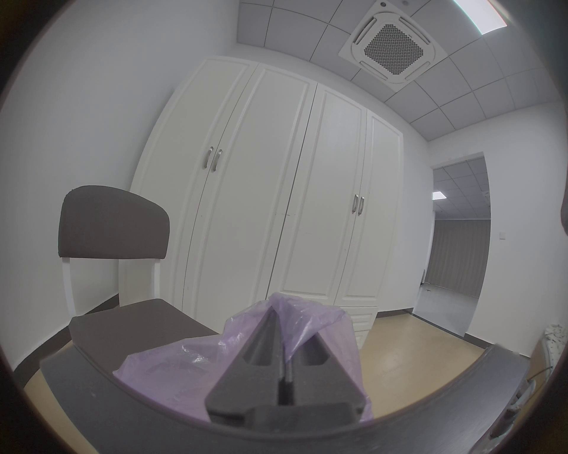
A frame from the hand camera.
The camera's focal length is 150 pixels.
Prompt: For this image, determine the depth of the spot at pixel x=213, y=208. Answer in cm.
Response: 64.8

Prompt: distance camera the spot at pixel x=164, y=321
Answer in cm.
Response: 35.5

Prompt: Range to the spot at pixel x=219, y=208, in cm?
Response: 65.4

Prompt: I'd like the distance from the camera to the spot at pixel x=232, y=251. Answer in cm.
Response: 67.3

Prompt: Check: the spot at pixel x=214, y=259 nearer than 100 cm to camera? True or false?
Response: true

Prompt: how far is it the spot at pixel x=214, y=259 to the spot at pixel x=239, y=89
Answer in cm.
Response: 91.3

